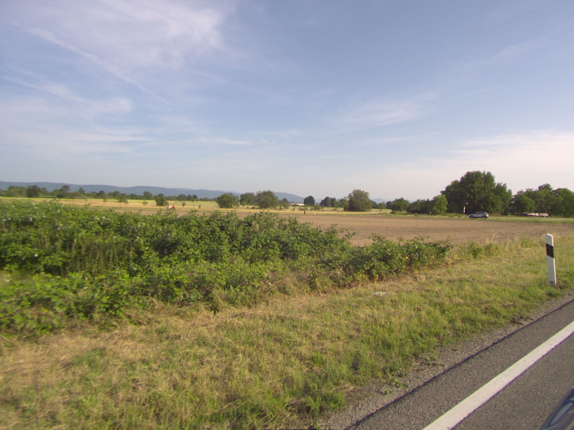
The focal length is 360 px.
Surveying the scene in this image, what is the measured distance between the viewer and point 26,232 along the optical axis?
44.3 ft

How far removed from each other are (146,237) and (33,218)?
4.99 meters

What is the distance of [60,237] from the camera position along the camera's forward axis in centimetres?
1264

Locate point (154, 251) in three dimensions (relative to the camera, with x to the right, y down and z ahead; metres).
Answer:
(-4.18, 1.11, 11.41)

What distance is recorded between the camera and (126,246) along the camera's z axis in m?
11.1

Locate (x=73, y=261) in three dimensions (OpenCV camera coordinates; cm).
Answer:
(-646, 135, 1103)

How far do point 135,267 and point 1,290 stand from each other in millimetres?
3461

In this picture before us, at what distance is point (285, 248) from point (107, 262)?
564cm

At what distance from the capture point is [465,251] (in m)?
13.4

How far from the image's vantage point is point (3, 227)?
13794 mm

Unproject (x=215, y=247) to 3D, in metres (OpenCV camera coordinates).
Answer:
(-2.30, 1.00, 11.64)

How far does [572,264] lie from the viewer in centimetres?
1000

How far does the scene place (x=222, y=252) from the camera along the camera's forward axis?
36.0 feet

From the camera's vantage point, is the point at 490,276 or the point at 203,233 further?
the point at 203,233

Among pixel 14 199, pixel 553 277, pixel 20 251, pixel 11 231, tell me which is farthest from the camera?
pixel 14 199

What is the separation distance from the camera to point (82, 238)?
11854mm

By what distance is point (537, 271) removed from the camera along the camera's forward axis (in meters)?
9.14

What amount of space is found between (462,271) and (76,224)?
14.3 metres

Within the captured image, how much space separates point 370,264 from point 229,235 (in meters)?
5.25

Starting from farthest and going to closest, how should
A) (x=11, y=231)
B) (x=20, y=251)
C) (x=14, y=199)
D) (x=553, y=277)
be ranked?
(x=14, y=199) > (x=11, y=231) > (x=20, y=251) > (x=553, y=277)

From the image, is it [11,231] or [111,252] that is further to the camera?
[11,231]

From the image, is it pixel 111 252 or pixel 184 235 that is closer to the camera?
pixel 111 252

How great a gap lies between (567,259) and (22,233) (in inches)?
710
